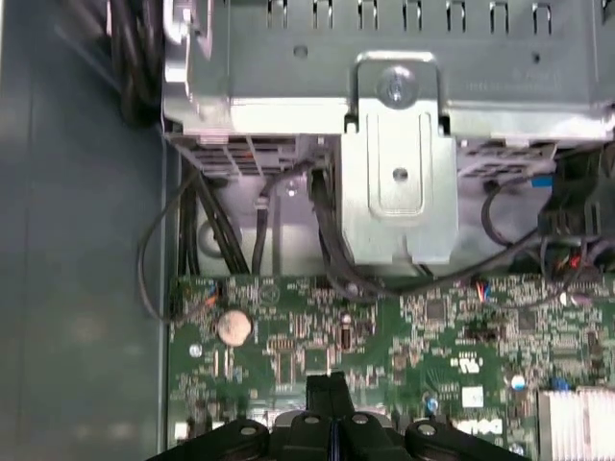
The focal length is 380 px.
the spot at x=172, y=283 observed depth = 22.9 centimeters
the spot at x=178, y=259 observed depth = 24.4 centimeters
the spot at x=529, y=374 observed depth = 23.4 centimeters
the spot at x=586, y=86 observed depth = 16.1 centimeters
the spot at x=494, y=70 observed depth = 16.0 centimeters
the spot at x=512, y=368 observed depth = 23.4 centimeters
